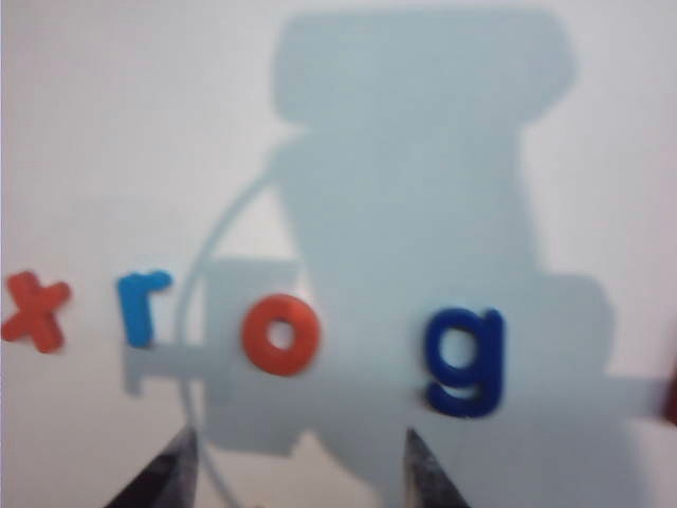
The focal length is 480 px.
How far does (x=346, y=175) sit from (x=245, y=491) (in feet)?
0.365

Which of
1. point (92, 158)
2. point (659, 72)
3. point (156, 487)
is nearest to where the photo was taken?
point (156, 487)

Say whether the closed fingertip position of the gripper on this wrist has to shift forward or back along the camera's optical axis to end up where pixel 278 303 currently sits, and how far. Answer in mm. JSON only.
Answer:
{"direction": "forward", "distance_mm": 55}

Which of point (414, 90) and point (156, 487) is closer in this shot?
point (156, 487)

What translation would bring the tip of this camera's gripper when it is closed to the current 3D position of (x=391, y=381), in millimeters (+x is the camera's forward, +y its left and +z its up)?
(56, -24, -4)

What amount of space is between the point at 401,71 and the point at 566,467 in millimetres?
129

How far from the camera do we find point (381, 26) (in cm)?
13.8

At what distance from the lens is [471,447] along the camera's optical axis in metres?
0.151

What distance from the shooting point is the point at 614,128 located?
134 millimetres

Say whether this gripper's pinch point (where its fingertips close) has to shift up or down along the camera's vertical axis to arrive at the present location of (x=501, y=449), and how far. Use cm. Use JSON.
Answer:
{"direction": "down", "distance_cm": 2.4}

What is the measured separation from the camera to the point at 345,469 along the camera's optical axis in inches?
6.21

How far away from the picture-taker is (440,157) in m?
0.141

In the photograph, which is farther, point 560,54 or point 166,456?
point 560,54

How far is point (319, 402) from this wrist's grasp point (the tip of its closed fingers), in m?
0.061

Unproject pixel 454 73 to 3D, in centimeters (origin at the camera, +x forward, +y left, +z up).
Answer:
(13.7, -3.1, 5.1)

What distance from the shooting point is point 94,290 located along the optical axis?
0.528ft

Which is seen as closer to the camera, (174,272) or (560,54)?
(560,54)

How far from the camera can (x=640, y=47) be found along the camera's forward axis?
0.428 feet

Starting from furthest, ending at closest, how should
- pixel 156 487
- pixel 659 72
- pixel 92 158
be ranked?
pixel 92 158 → pixel 659 72 → pixel 156 487

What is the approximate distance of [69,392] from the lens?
0.168 metres

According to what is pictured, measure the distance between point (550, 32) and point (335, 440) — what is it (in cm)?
13.8

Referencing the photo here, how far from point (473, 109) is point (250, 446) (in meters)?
0.128

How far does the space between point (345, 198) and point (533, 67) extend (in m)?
0.064

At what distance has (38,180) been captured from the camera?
158 mm

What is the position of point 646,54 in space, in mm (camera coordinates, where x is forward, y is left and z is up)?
(130, -82, 54)

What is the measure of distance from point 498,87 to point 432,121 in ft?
0.067

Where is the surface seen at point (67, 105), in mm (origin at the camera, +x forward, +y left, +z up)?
(153, 88, 47)
